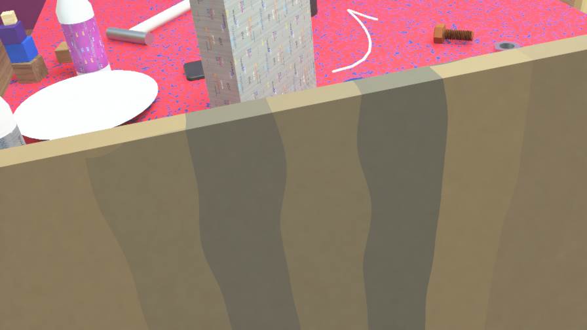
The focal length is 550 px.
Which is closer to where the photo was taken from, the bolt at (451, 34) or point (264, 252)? point (264, 252)
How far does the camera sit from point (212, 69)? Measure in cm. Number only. 70.2
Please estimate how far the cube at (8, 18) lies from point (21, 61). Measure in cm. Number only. 7.9
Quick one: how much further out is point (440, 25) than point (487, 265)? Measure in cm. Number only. 55.1
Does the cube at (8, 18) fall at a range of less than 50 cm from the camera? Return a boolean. false
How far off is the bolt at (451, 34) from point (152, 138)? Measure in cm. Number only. 79.8
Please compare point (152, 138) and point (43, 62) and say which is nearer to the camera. point (152, 138)
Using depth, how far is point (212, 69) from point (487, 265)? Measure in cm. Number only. 41.7
